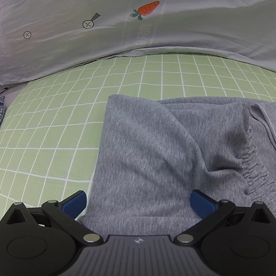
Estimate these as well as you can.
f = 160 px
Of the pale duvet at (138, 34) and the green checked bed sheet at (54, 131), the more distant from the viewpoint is the pale duvet.
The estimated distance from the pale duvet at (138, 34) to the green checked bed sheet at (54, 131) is 0.294 meters.
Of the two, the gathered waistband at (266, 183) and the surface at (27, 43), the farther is the surface at (27, 43).
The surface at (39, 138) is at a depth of 0.238 meters.
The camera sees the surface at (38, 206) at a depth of 0.164 meters.
